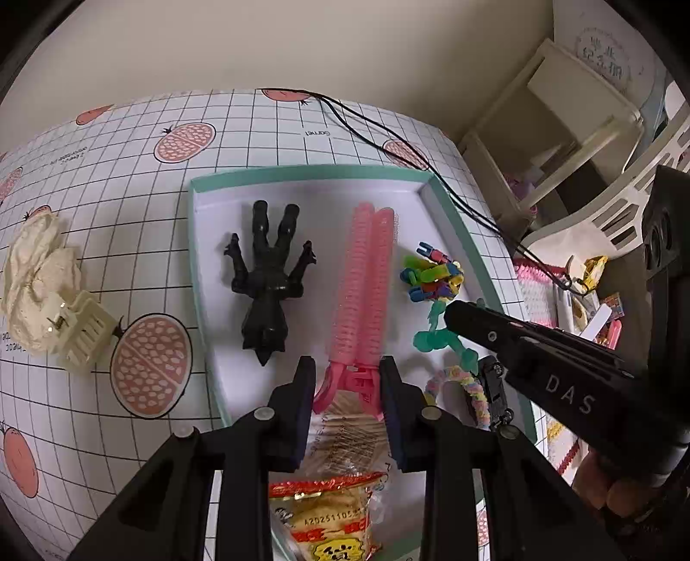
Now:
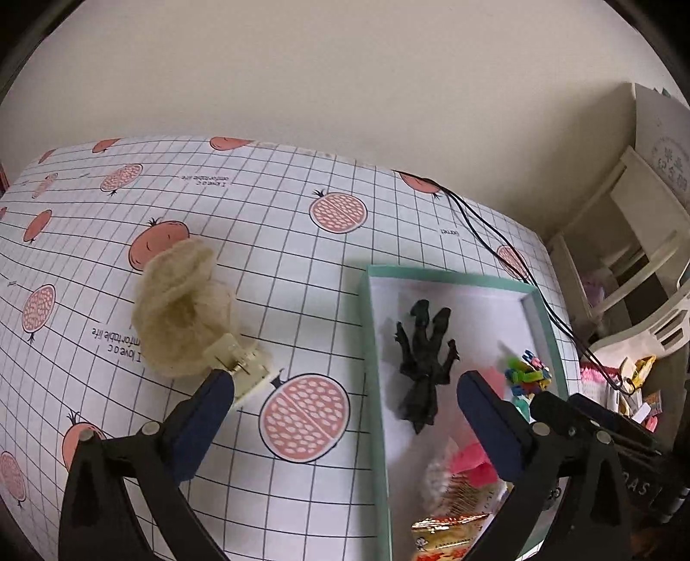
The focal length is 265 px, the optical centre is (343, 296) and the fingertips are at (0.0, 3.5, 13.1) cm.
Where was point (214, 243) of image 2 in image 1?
[69, 212]
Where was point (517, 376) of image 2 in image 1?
[414, 275]
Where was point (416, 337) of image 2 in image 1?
[254, 245]
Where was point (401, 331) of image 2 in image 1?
[234, 242]
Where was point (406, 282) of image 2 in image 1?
[247, 189]
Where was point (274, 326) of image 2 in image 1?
[113, 275]
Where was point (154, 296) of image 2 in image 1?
[11, 282]
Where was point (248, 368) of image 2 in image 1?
[69, 321]
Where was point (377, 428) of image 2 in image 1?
[211, 365]
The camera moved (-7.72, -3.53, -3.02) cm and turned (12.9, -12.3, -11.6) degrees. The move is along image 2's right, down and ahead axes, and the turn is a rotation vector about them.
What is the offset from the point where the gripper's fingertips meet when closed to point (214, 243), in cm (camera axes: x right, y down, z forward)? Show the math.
Match in image 1: (69, 212)
Lens distortion: too large to triangulate
Depth by eye ≈ 23.1 cm
Right of the camera ≈ -12.5 cm
Down from the camera ≈ -5.2 cm
Offset = (right, down, depth) − fingertips = (-12.5, -5.2, 23.1) − (0.0, 3.5, 13.1) = (-12.5, -8.7, 10.0) cm
Between the fingers? no
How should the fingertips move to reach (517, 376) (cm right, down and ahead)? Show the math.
Match in image 1: (414, 275)
Lens distortion: too large to triangulate
Depth by eye ≈ 21.1 cm
Right of the camera ≈ 17.0 cm
Down from the camera ≈ 7.8 cm
Offset = (right, down, depth) − fingertips = (17.0, 7.8, 21.1) − (0.0, 3.5, 13.1) = (17.0, 4.3, 8.0) cm
Between the fingers? no
